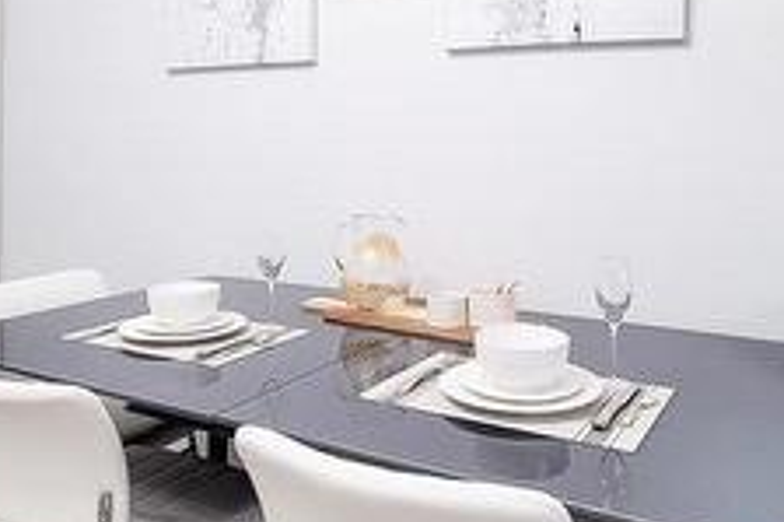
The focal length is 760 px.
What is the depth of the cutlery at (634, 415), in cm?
115.6
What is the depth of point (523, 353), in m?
1.17
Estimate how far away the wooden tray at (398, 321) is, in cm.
167.5
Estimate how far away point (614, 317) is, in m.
1.32
